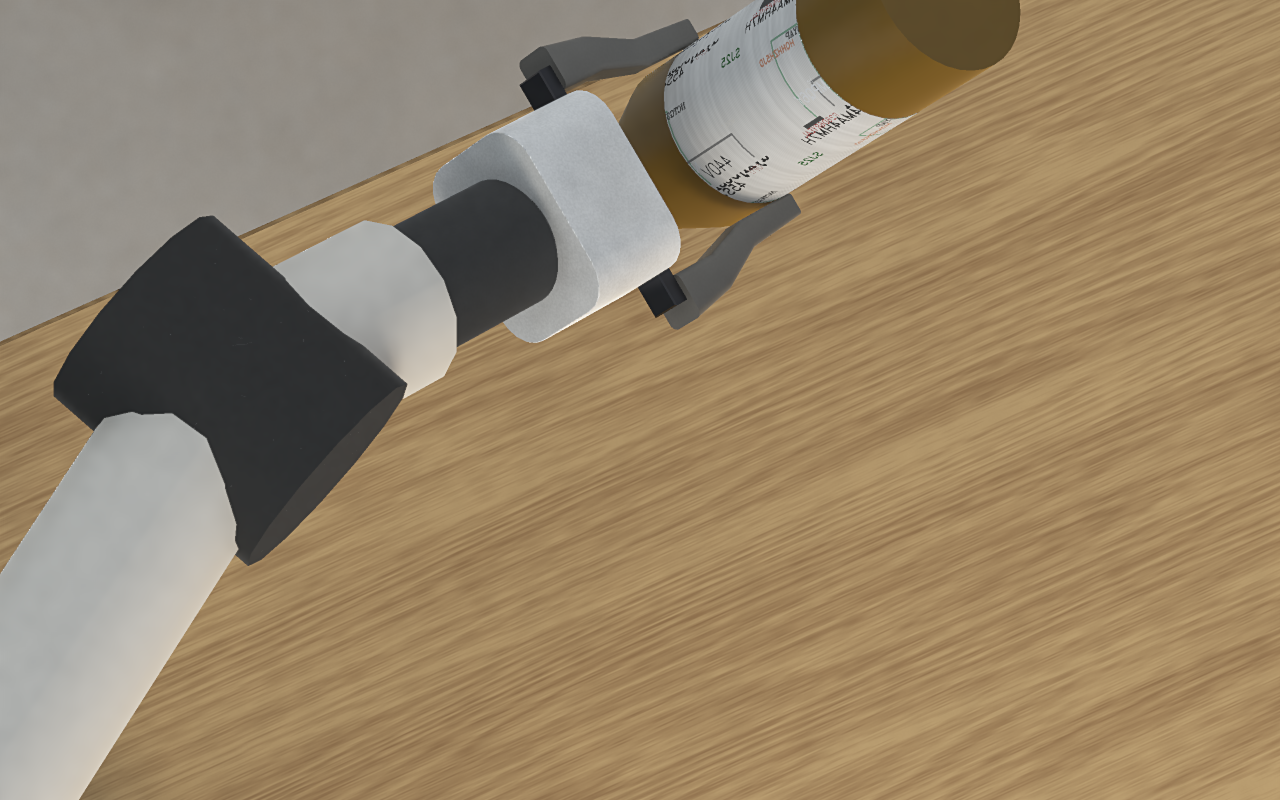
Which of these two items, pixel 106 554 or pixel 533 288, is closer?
pixel 106 554

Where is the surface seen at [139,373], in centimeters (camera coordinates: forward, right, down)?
(116.6, -14.6, -0.8)

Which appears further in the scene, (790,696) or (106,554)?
(790,696)

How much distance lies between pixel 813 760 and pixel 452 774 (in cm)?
13.7

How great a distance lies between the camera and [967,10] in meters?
1.264

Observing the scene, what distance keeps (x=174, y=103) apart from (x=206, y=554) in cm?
104.9

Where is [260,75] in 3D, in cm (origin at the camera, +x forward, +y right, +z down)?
(218.9, -20.9, -17.8)

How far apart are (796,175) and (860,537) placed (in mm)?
239

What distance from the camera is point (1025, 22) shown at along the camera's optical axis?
1542 mm

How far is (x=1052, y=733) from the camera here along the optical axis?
4.971 feet

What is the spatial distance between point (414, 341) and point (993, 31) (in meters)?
0.214

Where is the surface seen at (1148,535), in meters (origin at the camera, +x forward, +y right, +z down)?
(1.523, 0.194, 0.052)

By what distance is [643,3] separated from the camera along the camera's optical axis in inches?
86.35

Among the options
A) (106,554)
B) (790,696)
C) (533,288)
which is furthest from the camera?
(790,696)

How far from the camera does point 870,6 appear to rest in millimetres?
1248

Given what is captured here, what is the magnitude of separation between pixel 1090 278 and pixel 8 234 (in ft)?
2.727

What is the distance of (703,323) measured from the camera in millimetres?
1531

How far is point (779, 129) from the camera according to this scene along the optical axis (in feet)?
4.262

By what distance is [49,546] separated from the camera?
115.6cm

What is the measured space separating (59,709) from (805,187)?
1.601 ft

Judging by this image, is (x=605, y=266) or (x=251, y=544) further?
(x=605, y=266)

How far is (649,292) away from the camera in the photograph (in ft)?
4.287

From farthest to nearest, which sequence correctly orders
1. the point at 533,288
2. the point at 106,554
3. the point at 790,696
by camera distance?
1. the point at 790,696
2. the point at 533,288
3. the point at 106,554
